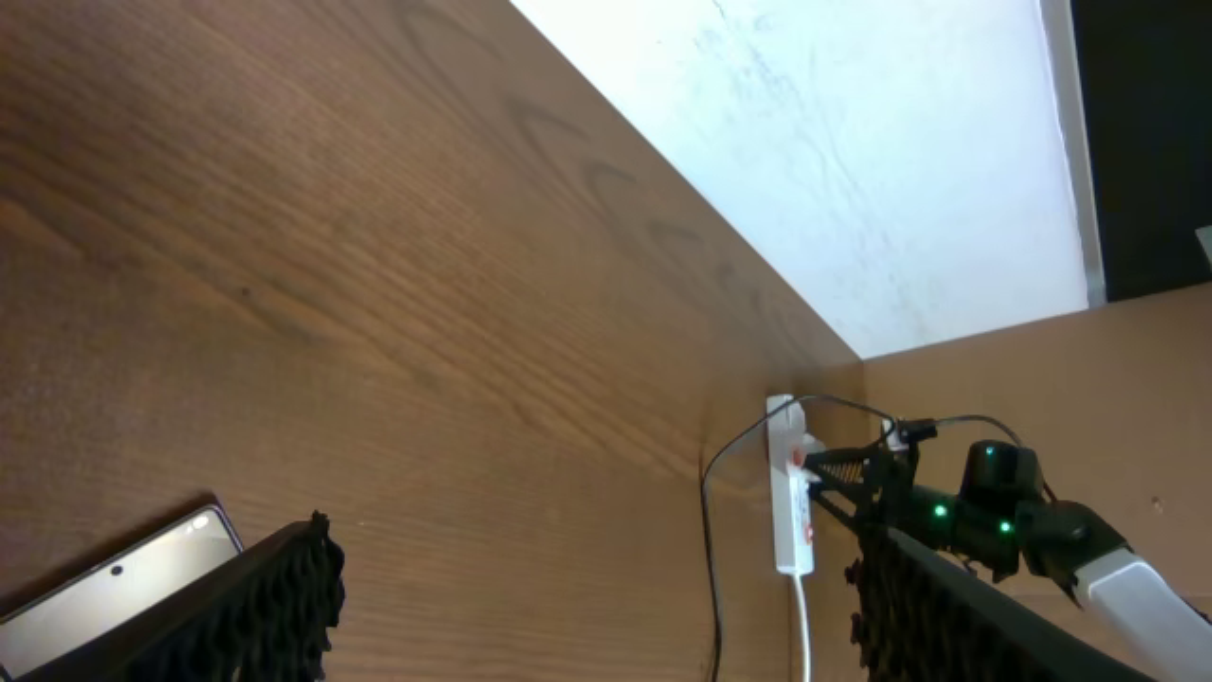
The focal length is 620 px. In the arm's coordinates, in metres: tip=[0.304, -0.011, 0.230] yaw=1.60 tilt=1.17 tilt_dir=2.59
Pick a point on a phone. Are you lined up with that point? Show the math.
Phone: at (57, 624)
Spot straight below the gripper: (104, 588)
Error right in the picture ≈ -0.010 m
Error up in the picture ≈ -0.013 m
Picture right, in the arm's axes = (cos(yaw), sin(yaw)) = (cos(1.60), sin(1.60)) = (-0.029, 1.000)
Picture up, in the arm's axes = (-sin(yaw), cos(yaw)) = (-1.000, -0.029)
Move = error right × picture right + error up × picture up = -0.010 × (-0.029, 1.000) + (-0.013) × (-1.000, -0.029) = (0.013, -0.010) m
Target = tip + move = (0.304, -0.011) + (0.013, -0.010) = (0.317, -0.021) m
Distance to move = √(0.013² + (-0.010)²) = 0.016 m
Lined up (within 0.02 m)? 0.016 < 0.02, so yes
